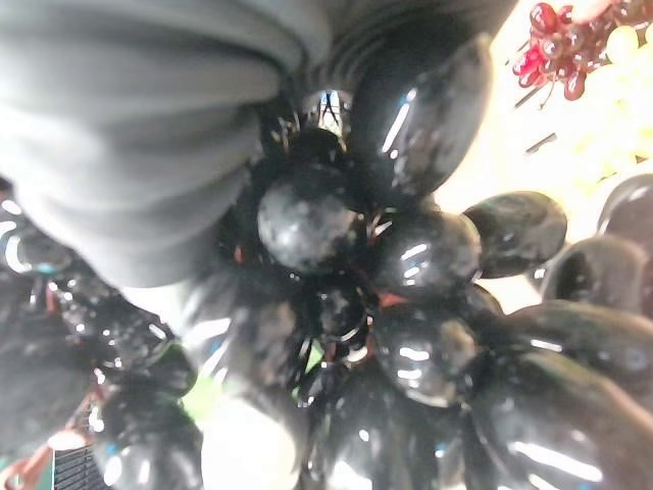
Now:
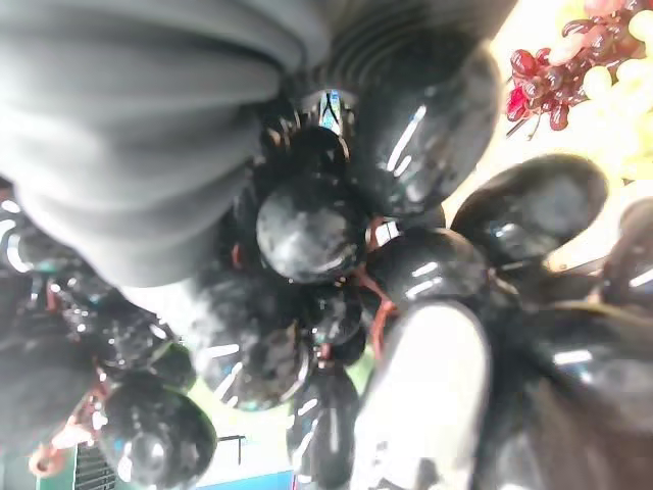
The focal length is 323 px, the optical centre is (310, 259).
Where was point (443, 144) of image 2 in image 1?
moved
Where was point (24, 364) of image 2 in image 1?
moved
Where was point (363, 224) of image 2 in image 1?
moved
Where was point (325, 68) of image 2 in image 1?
on the gripper
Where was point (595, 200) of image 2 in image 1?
moved
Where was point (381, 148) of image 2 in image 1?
moved
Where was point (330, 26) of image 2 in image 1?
on the gripper
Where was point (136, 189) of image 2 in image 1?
on the gripper
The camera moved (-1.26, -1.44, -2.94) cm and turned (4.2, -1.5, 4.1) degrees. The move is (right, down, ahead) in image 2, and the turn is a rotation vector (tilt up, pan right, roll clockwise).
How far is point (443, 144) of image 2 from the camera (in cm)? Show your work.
Match in image 1: it moved, so can't triangulate
Estimated depth ≈ 6.6 cm
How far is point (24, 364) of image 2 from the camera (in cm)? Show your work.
Match in image 1: it moved, so can't triangulate
Estimated depth ≈ 8.3 cm
